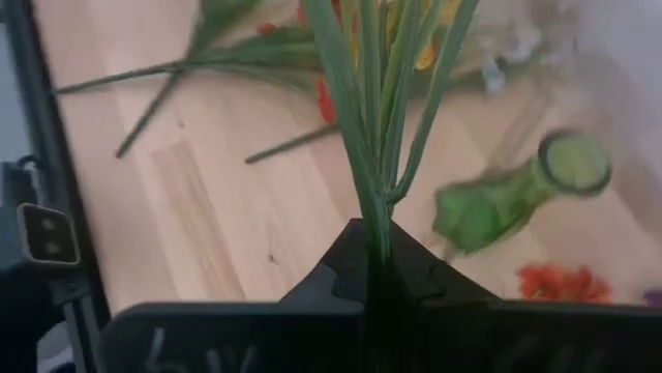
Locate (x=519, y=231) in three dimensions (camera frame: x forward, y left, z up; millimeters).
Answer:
(280, -160, -38)

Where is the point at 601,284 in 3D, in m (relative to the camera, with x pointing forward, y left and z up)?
(0.270, -0.222, -0.081)

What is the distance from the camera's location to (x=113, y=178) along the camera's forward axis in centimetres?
27.5

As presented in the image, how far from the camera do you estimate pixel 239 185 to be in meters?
0.278

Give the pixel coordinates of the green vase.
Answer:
[497,202]

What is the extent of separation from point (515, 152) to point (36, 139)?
0.419m

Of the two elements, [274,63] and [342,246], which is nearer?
[342,246]

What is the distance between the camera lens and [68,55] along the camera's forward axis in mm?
309

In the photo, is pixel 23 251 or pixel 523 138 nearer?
pixel 23 251

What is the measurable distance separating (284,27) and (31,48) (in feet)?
0.770

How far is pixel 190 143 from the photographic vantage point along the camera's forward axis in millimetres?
288

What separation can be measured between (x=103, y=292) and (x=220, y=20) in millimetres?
267

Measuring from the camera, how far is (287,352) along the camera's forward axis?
0.108ft

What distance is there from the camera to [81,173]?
0.902 feet

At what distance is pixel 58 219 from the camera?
23.8 centimetres

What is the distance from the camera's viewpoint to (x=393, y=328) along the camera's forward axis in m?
0.070

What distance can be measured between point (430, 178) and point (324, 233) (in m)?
0.105
